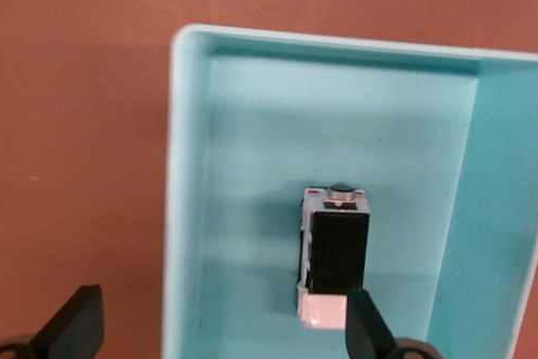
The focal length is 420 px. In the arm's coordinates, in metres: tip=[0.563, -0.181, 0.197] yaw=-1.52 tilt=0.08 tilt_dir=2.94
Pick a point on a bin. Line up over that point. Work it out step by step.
Bin: at (187, 211)
Spot straight below the gripper: (245, 173)
Error right in the picture ≈ -0.041 m
Error up in the picture ≈ -0.013 m
Picture right, in the arm's axes = (cos(yaw), sin(yaw)) = (cos(-1.52), sin(-1.52)) = (0.051, -0.999)
Picture up, in the arm's axes = (-sin(yaw), cos(yaw)) = (0.999, 0.051)
Move = error right × picture right + error up × picture up = -0.041 × (0.051, -0.999) + (-0.013) × (0.999, 0.051) = (-0.015, 0.040) m
Goal = tip + move = (0.563, -0.181) + (-0.015, 0.040) = (0.548, -0.141) m
Length of the move = √((-0.015)² + 0.040²) = 0.043 m
Already lined up (within 0.02 m)? 0.043 ≥ 0.02, so no
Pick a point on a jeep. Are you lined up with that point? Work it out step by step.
Jeep: at (337, 248)
Spot straight below the gripper: (245, 173)
Error right in the picture ≈ 0.070 m
Error up in the picture ≈ -0.046 m
Picture right, in the arm's axes = (cos(yaw), sin(yaw)) = (cos(-1.52), sin(-1.52)) = (0.051, -0.999)
Picture up, in the arm's axes = (-sin(yaw), cos(yaw)) = (0.999, 0.051)
Move = error right × picture right + error up × picture up = 0.070 × (0.051, -0.999) + (-0.046) × (0.999, 0.051) = (-0.042, -0.072) m
Goal = tip + move = (0.563, -0.181) + (-0.042, -0.072) = (0.521, -0.253) m
Length of the move = √((-0.042)² + (-0.072)²) = 0.083 m
Lined up (within 0.02 m)? 0.083 ≥ 0.02, so no
